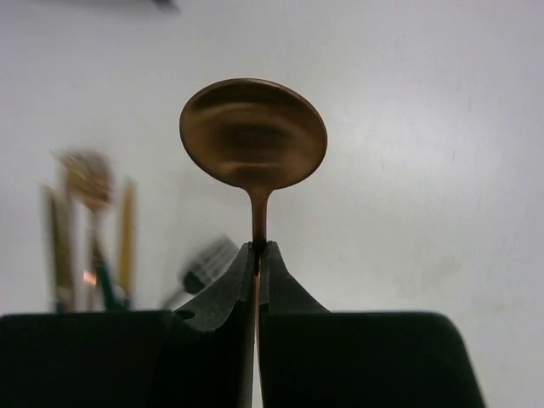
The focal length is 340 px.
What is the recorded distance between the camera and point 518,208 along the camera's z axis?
0.283m

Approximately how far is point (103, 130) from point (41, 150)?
69mm

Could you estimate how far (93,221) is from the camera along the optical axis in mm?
326

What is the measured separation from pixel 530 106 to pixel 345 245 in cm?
19.1

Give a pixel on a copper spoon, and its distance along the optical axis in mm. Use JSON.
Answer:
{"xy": [253, 133], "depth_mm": 113}

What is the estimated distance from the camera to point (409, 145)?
0.945ft

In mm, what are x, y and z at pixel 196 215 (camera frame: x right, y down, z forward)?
(-72, 8, 314)

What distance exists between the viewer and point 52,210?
1.081ft

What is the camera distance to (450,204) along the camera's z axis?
288 millimetres

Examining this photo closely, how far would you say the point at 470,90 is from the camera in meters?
0.279

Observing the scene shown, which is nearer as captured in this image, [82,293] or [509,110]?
[509,110]

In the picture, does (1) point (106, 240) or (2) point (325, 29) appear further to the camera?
(1) point (106, 240)

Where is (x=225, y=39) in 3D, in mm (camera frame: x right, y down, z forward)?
(-43, -149, 297)

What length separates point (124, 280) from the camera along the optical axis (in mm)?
327

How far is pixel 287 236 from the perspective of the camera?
306mm

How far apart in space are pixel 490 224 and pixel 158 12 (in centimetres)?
34.9

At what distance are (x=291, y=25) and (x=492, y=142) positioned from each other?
0.199m

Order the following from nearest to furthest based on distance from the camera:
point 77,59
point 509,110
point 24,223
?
point 509,110 < point 77,59 < point 24,223
